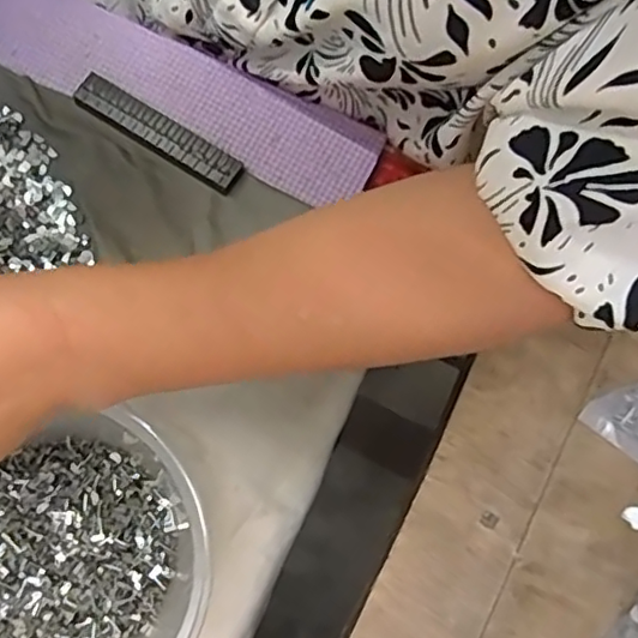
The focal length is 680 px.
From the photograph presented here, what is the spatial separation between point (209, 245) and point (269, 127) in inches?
3.02

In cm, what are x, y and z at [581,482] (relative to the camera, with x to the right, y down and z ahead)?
(12.0, 7.7, 33.0)

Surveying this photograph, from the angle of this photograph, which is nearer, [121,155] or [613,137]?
[613,137]

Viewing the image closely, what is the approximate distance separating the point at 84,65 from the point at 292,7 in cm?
15.3

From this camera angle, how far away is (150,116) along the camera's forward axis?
1.184ft

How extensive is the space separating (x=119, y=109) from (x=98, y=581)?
0.791 ft

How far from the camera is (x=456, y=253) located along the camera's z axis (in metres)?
0.24

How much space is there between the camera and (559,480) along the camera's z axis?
12.95 inches

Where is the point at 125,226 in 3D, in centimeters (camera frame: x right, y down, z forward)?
(-10.5, -5.0, 35.3)

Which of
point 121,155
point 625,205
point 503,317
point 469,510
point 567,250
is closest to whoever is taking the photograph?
point 625,205

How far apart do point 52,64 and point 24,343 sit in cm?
24.0

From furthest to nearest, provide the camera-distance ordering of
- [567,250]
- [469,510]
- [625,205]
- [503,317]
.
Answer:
[469,510]
[503,317]
[567,250]
[625,205]

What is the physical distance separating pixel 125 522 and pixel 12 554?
0.05 m

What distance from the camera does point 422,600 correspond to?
31.0 centimetres

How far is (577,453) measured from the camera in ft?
1.09

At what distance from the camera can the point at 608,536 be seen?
327 mm

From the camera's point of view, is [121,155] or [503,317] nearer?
[503,317]

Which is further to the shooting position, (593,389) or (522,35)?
(593,389)

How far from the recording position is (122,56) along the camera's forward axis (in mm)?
377

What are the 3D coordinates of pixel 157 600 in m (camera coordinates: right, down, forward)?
(-0.075, 0.130, 0.300)

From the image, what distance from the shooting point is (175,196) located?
0.36 meters

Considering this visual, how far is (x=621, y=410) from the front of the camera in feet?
1.09

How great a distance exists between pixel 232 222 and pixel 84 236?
7.9 cm
